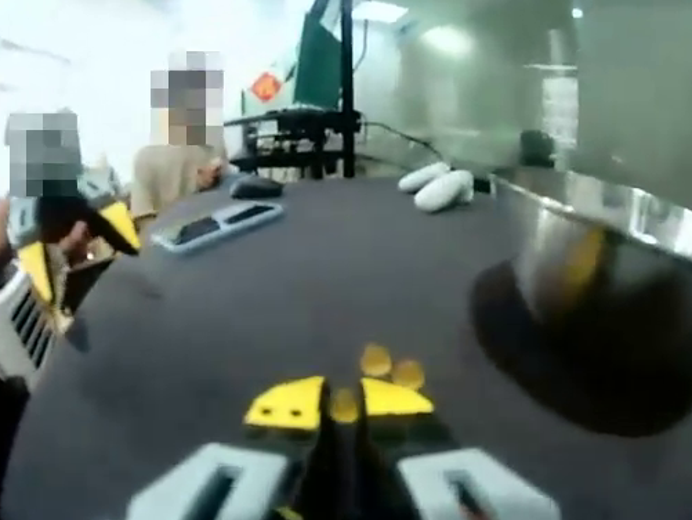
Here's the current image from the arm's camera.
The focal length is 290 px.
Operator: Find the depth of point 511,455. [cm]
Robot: About 8.3 cm.
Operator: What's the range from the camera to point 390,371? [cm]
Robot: Estimated at 13.5 cm.
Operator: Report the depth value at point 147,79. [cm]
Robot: 213.7 cm.
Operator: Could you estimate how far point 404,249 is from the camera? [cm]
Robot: 27.3 cm or so.
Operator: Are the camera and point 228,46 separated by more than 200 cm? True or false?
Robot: True.
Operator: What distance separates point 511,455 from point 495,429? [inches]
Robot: It comes to 0.6 in.
